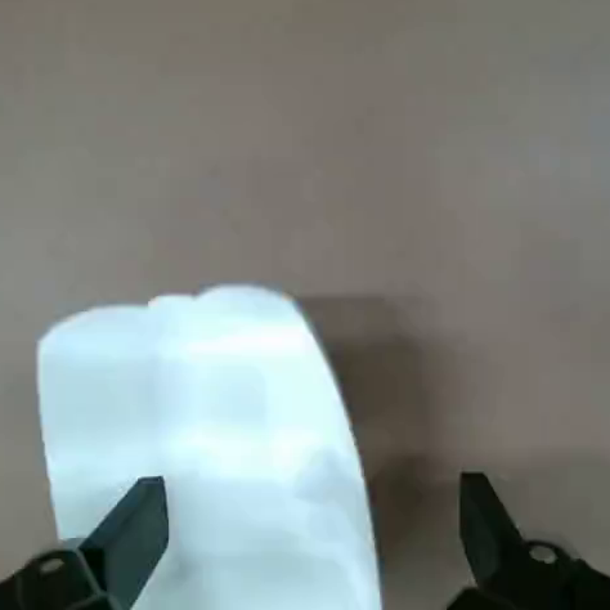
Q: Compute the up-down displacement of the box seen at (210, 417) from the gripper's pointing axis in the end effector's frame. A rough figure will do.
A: Up: 2 cm.
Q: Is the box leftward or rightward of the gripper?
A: Left.
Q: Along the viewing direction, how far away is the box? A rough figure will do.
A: 15 cm.
